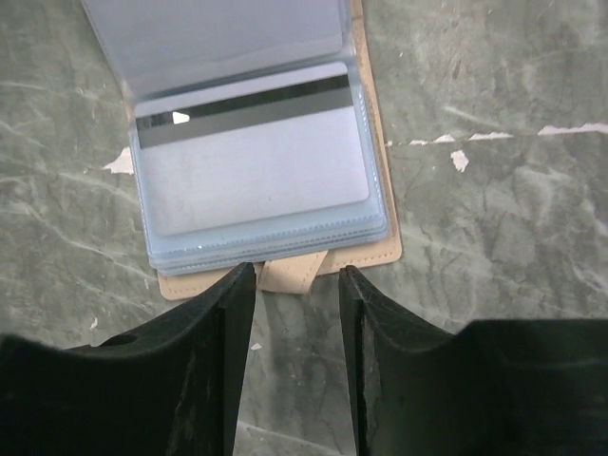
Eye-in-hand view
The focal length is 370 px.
The spot at pixel (528,236) to the grey credit card at (252,166), how far? A rough figure will do. -> approx. 12 centimetres
Guess how far the spot at pixel (80,123) is from the lens. A rough figure will do. -> approx. 16 centimetres
For this image, determine the depth of the grey credit card at (252,166). A rough figure will do. -> approx. 14 centimetres
